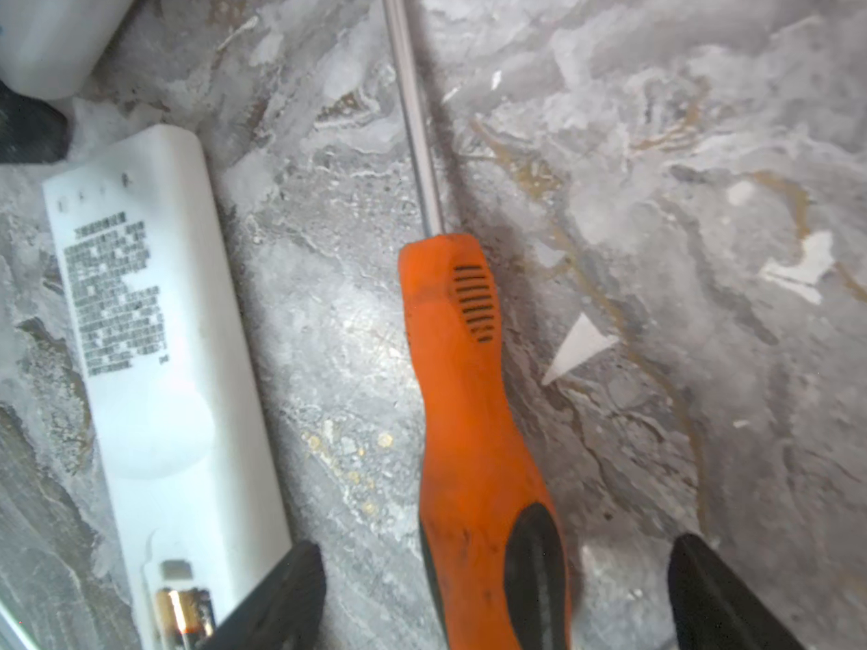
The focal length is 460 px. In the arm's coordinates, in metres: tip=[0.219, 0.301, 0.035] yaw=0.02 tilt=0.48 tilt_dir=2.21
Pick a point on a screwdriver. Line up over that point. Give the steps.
Screwdriver: pixel (470, 397)
Where the gripper would land: (487, 564)
Gap right in the image ≈ -0.004 m
Gap up in the image ≈ 0.032 m
Image right, in the arm's axes = (cos(yaw), sin(yaw)) = (cos(0.02), sin(0.02)) = (1.000, 0.020)
Image up, in the arm's axes = (-sin(yaw), cos(yaw)) = (-0.020, 1.000)
Move = gap right * image right + gap up * image up = -0.004 * (1.000, 0.020) + 0.032 * (-0.020, 1.000) = (-0.005, 0.032) m
Target = tip + move = (0.219, 0.301) + (-0.005, 0.032) = (0.214, 0.333) m
Length of the move = sqrt((-0.005)^2 + 0.032^2) = 0.032 m
Lined up already (within 0.02 m)? 0.032 >= 0.02, so no
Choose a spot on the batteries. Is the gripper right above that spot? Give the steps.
Batteries: pixel (183, 616)
Where the gripper would land: (487, 564)
Gap right in the image ≈ -0.089 m
Gap up in the image ≈ -0.032 m
Image right, in the arm's axes = (cos(yaw), sin(yaw)) = (cos(0.02), sin(0.02)) = (1.000, 0.020)
Image up, in the arm's axes = (-sin(yaw), cos(yaw)) = (-0.020, 1.000)
Move = gap right * image right + gap up * image up = -0.089 * (1.000, 0.020) + (-0.032) * (-0.020, 1.000) = (-0.088, -0.034) m
Target = tip + move = (0.219, 0.301) + (-0.088, -0.034) = (0.131, 0.267) m
Length of the move = sqrt((-0.088)^2 + (-0.034)^2) = 0.094 m
Lined up (within 0.02 m)? 0.094 >= 0.02, so no
